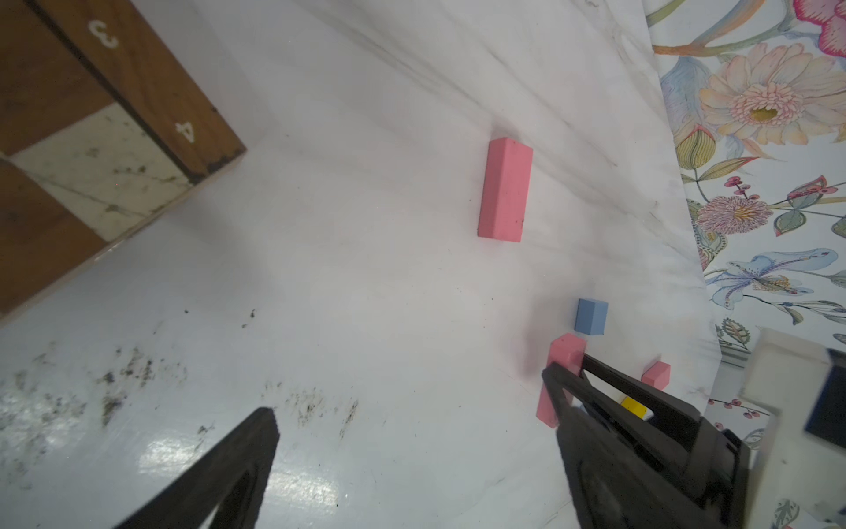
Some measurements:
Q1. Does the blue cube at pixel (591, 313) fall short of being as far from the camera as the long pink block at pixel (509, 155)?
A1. no

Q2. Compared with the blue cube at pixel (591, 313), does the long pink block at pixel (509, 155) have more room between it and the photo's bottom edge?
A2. yes

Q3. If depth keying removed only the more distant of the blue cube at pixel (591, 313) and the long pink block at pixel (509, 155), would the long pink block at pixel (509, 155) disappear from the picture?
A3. no

